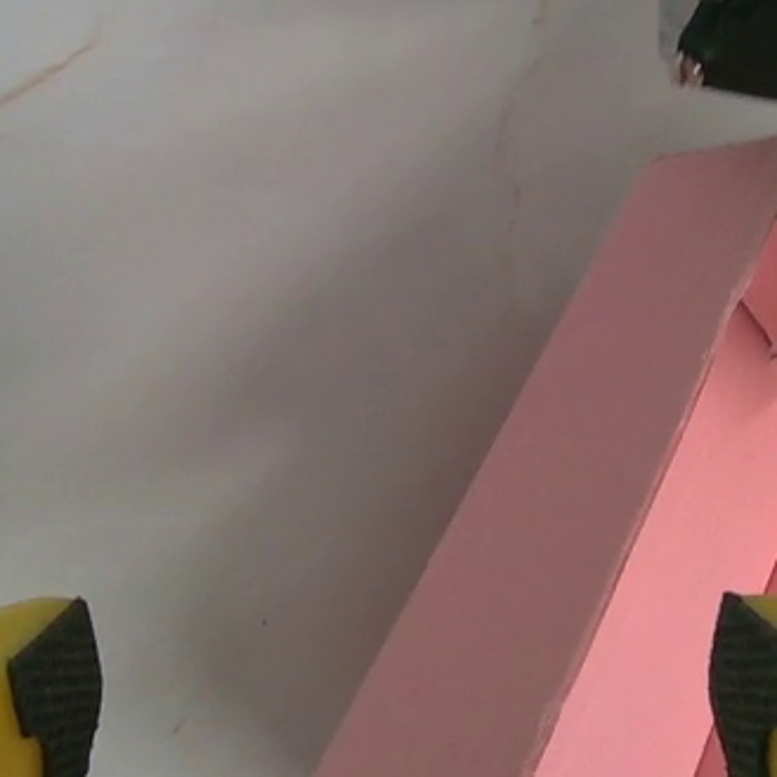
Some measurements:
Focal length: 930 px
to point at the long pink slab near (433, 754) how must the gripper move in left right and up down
Right 0.004 meters, down 0.043 meters
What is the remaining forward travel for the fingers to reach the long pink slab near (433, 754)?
Approximately 0.021 meters
